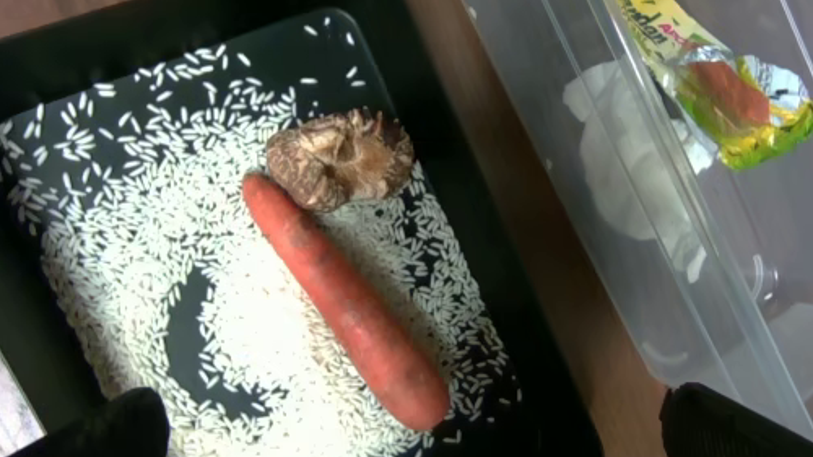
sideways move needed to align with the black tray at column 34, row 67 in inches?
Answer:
Left 5.6 inches.
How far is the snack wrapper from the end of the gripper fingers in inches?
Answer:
8.6 inches.
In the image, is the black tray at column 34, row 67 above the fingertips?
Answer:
Yes.
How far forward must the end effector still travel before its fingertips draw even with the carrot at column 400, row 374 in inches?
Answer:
4.0 inches.
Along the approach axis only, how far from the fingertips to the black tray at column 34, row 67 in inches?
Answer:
5.1 inches.
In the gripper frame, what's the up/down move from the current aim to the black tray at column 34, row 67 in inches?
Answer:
Up 1.6 inches.
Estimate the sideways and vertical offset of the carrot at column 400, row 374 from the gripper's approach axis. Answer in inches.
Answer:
Left 0.2 inches, down 3.2 inches.
